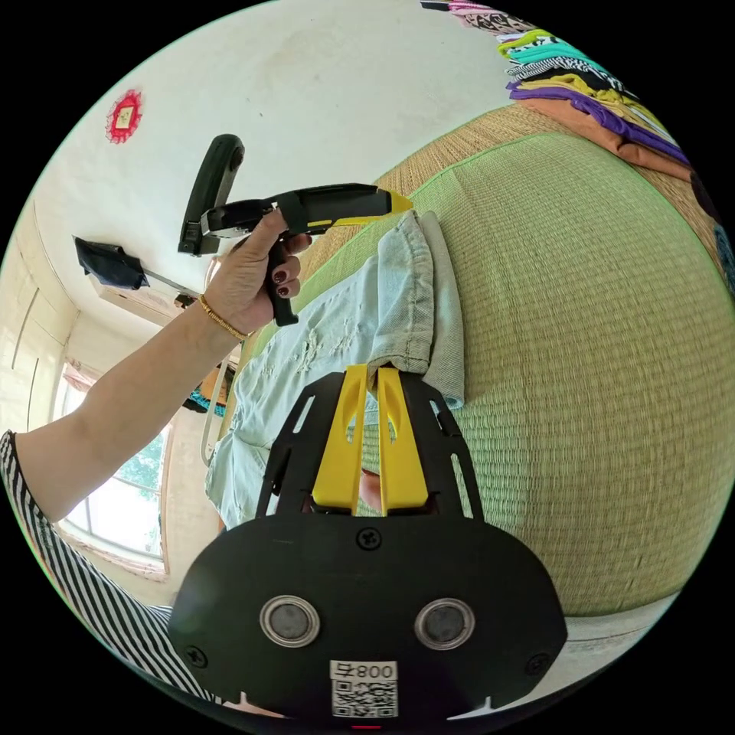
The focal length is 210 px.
Can you tell how far the spot at pixel [444, 490] is from the camera?
6.1 cm.

Give an estimate of the distance between the spot at pixel [282, 280] and the spot at pixel [207, 390].
224.6 cm.

Order the spot at pixel [370, 328] and the spot at pixel [224, 468] by distance to the camera: which is closest?
The spot at pixel [370, 328].

Depth ordering question: the spot at pixel [207, 390] in front of the spot at pixel [302, 451] relative to the camera?
No.

How far is it from the spot at pixel [444, 490] over to the spot at pixel [288, 288]?
19.8 cm.

